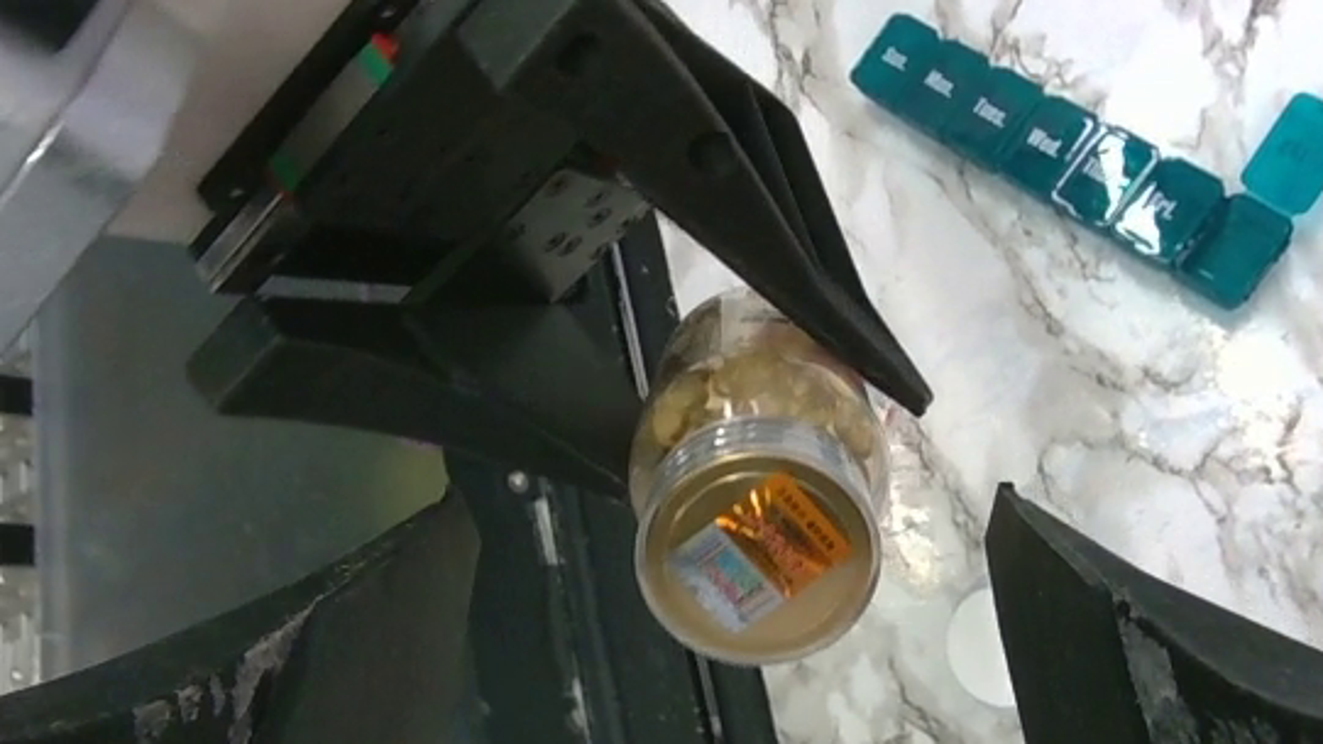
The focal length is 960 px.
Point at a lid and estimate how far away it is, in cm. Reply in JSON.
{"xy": [759, 556], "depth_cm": 15.3}
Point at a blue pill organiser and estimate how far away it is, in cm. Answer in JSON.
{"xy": [1157, 204], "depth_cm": 37.8}
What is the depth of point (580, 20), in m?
0.135
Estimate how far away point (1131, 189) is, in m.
0.383
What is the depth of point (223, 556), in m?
0.603
